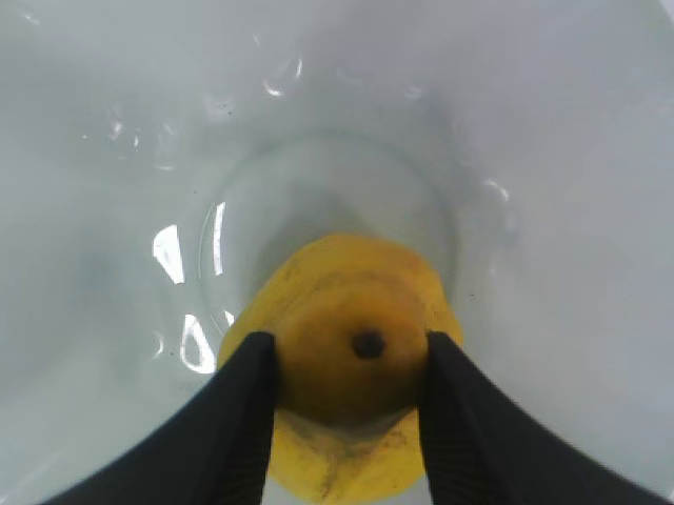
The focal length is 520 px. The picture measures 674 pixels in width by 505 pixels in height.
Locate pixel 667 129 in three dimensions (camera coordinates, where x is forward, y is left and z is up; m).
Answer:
(0.143, -0.090, 0.029)

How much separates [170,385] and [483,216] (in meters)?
0.12

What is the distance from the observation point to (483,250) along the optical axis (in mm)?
188

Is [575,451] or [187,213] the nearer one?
[575,451]

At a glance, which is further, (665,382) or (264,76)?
(665,382)

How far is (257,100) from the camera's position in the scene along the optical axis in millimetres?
169

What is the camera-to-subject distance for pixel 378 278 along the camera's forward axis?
124mm

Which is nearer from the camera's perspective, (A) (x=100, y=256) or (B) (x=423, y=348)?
(B) (x=423, y=348)

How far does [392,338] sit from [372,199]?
0.08 m

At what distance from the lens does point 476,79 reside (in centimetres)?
16.6

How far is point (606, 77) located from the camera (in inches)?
5.69

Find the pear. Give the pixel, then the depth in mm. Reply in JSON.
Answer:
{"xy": [353, 348], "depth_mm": 107}

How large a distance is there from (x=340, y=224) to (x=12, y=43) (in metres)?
0.11

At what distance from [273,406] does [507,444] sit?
2.15 inches

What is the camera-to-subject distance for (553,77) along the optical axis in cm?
15.2

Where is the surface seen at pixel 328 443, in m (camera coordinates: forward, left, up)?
(0.118, 0.002, -0.047)

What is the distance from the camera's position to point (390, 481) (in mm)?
132

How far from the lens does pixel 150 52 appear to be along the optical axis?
5.49 inches
